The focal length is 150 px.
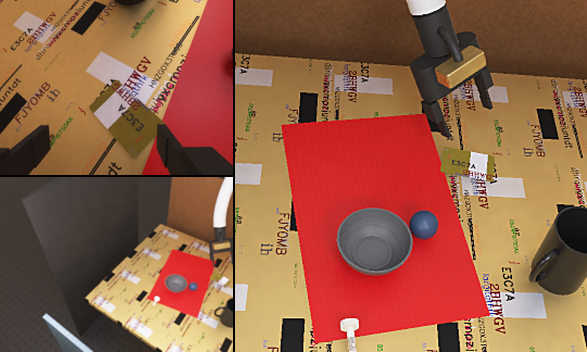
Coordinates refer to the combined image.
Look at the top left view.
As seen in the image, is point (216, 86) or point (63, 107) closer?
point (216, 86)

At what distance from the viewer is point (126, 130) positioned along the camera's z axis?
182 mm

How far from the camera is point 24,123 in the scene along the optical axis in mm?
221

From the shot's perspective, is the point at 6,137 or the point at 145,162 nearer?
the point at 145,162

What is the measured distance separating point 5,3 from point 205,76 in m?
0.43

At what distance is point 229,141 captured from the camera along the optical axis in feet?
0.51

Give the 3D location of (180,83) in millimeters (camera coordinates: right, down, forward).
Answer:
(80, -5, 188)

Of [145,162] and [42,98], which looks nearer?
[145,162]

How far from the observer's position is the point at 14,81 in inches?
9.94

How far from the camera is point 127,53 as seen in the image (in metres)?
0.22

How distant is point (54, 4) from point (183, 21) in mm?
243

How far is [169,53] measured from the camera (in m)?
0.21

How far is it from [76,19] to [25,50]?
0.357 feet

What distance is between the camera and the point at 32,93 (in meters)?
0.24

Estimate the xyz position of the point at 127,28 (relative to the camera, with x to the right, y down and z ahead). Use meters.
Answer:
(0.017, -0.094, 0.240)

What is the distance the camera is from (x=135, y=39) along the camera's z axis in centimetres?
22.9

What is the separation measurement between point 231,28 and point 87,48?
8.00 inches
